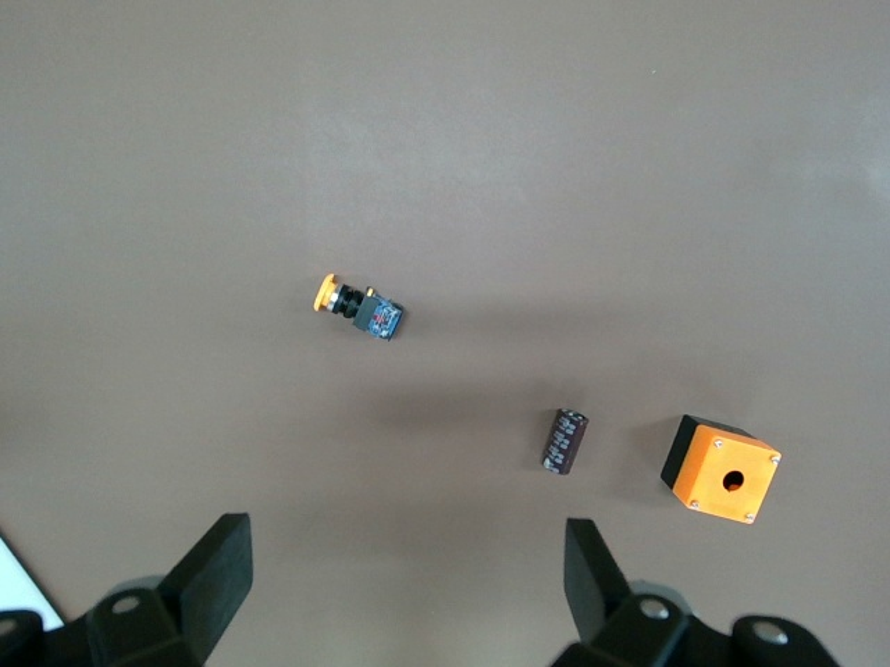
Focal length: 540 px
In the frame, is the orange box at (721, 468) left or right of the gripper jaws?
Answer: right
can you tell me if the orange-capped button is down or up from the orange box at (721, 468) in the picture?
Answer: up
Left or right: which way does the orange box at (721, 468) travel to reach the orange-capped button in this shot?
Answer: left
